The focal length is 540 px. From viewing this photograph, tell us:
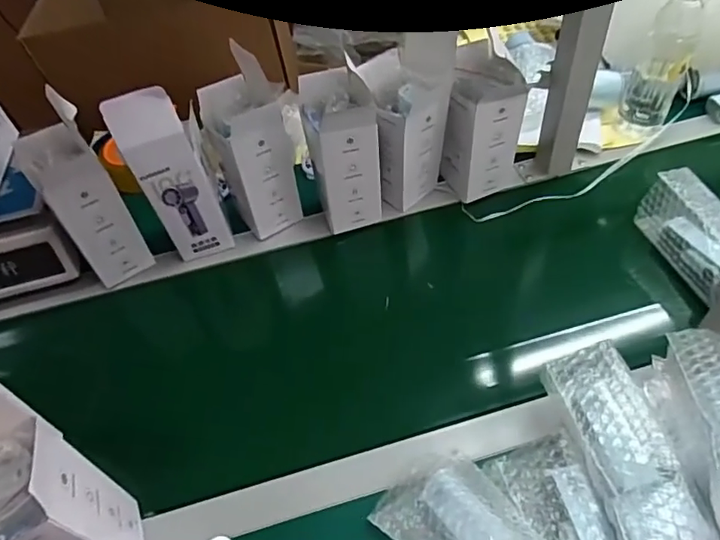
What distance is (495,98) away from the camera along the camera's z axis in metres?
0.627

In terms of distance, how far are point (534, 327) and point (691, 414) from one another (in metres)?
0.544

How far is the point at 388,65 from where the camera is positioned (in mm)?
646

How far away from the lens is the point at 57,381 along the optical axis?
2.961 ft

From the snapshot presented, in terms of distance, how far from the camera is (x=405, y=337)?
0.960m

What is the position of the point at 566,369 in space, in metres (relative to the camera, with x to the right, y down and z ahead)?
(0.190, 0.091, 0.495)

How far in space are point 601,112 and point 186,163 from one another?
62.3cm

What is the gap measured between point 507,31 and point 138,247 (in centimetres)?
69.3

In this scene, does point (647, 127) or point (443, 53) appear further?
point (647, 127)

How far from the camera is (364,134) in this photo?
63.1 centimetres

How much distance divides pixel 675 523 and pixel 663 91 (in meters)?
0.581

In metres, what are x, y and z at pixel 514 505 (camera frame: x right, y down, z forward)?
(0.138, 0.209, 0.481)

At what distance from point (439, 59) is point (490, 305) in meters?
0.528

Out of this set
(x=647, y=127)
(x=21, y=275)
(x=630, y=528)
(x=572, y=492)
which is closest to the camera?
(x=630, y=528)

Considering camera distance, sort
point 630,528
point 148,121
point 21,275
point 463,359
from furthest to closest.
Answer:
point 463,359 > point 21,275 > point 148,121 > point 630,528

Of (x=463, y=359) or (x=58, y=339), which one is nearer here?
(x=58, y=339)

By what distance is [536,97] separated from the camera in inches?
30.87

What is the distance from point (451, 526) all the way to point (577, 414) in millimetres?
144

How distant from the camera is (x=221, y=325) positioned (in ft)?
2.824

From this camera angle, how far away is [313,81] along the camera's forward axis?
648 mm

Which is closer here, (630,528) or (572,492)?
(630,528)

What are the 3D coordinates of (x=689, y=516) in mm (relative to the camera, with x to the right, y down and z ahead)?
(251, 187, 410)

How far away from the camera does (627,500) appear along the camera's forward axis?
16.81 inches
